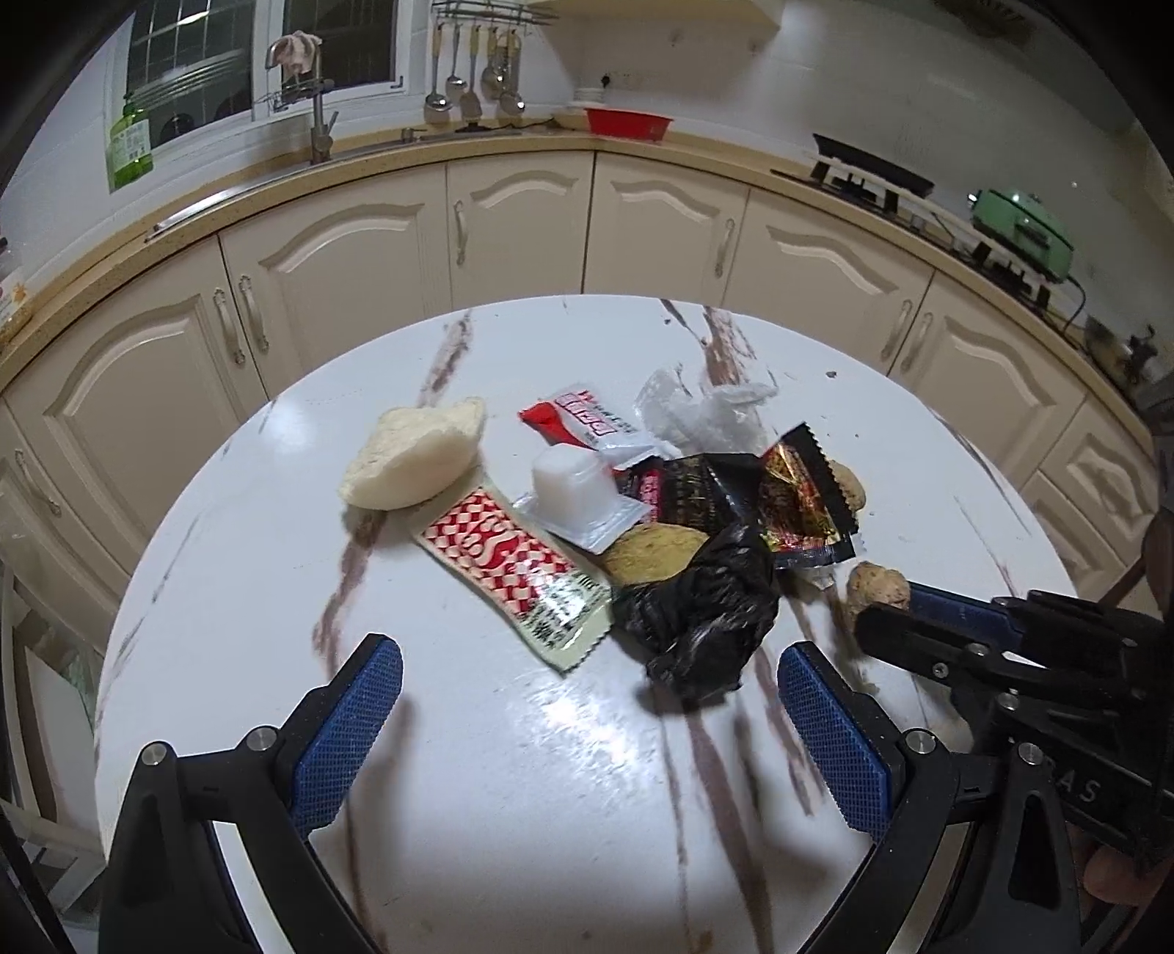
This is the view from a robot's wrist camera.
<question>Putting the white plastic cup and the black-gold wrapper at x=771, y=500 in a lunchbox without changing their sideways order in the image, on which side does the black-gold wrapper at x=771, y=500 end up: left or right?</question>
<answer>right</answer>
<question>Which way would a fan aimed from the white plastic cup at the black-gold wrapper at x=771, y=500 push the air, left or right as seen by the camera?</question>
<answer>right</answer>
